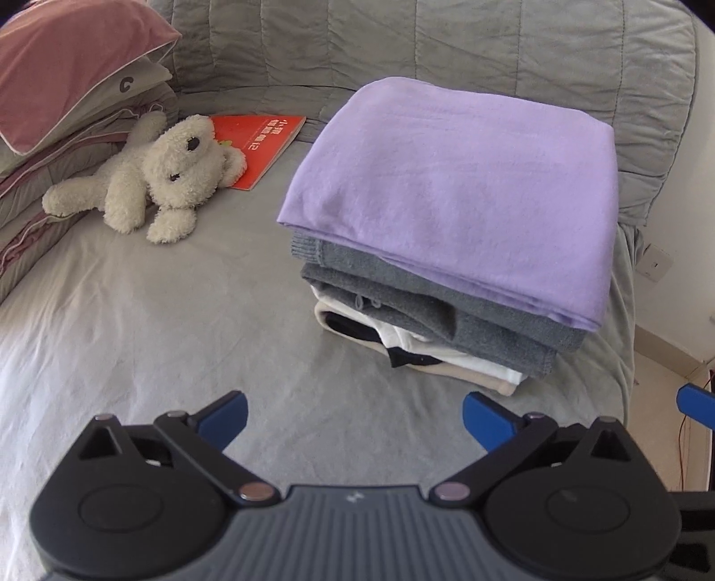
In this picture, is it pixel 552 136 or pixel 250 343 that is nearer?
pixel 552 136

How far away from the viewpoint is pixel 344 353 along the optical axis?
0.960 feet

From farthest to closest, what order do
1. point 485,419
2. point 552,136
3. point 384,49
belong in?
point 384,49 → point 552,136 → point 485,419

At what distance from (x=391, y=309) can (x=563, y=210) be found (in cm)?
13.0

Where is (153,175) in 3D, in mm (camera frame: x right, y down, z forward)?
(-271, -186, 359)

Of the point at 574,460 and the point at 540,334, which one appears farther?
the point at 540,334

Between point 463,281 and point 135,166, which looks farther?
point 135,166

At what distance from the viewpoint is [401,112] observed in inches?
7.26

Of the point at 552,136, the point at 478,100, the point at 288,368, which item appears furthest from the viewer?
the point at 288,368

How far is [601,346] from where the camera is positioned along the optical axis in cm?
27.4

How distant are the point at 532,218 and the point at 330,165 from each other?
111 millimetres

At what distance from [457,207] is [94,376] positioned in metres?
0.382

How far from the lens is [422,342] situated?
24.7cm

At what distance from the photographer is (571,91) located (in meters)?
0.286

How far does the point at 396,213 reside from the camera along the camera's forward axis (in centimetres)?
16.4

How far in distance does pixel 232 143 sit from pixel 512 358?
51.7 cm

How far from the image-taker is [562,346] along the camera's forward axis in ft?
0.547

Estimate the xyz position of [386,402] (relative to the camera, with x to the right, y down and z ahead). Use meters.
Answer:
(0.025, 0.071, 0.266)

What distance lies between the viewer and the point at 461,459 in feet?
0.767

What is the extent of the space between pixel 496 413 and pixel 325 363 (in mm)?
195

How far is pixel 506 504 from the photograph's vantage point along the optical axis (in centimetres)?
5.2

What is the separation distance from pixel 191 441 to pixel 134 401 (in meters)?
0.264

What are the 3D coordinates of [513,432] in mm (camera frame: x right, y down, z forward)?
(51, 38, 95)
